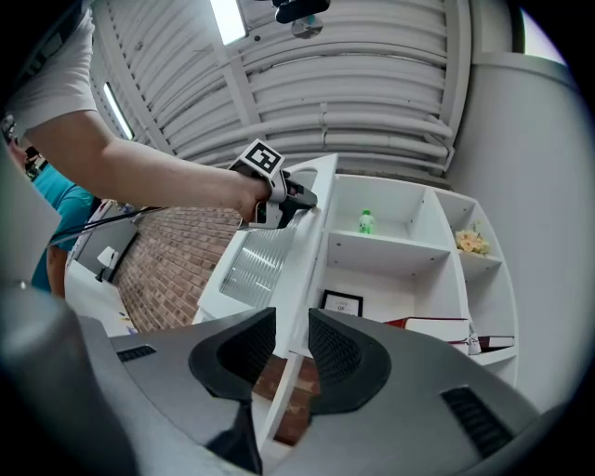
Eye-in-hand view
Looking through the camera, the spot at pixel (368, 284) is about 50.4 cm away.
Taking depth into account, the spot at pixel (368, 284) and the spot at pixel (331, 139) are 105.2 cm apart.
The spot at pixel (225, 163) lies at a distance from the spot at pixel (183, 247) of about 106.5 cm.
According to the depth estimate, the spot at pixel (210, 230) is 100.0 cm from the camera.
